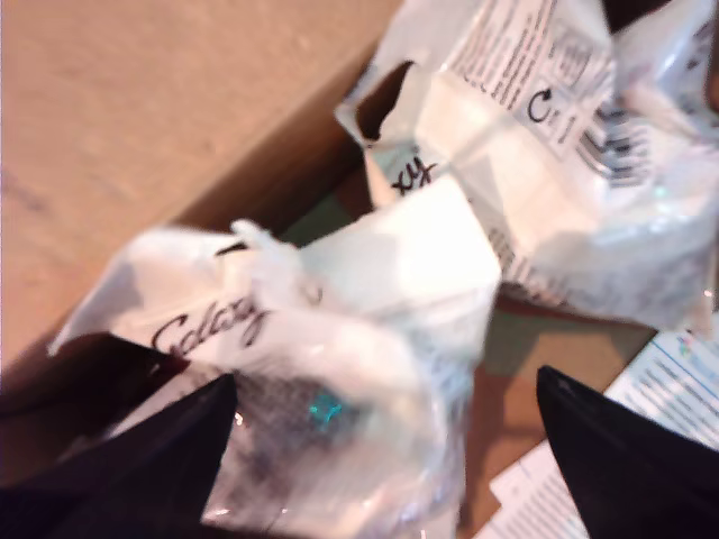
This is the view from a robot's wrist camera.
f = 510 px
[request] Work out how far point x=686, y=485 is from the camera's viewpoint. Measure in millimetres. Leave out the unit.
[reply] 79
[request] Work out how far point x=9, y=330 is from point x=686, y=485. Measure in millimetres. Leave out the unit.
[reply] 132
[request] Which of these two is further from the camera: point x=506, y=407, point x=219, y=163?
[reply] point x=506, y=407
